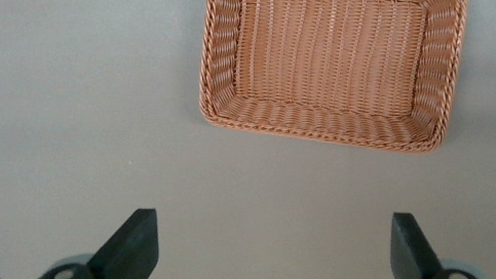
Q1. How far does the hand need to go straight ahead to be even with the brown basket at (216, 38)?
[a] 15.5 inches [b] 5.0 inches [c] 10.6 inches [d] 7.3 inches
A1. a

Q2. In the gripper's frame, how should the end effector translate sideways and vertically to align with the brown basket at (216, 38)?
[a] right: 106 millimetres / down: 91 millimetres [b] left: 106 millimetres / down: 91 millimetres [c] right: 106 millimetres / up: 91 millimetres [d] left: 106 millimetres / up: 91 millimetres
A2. d

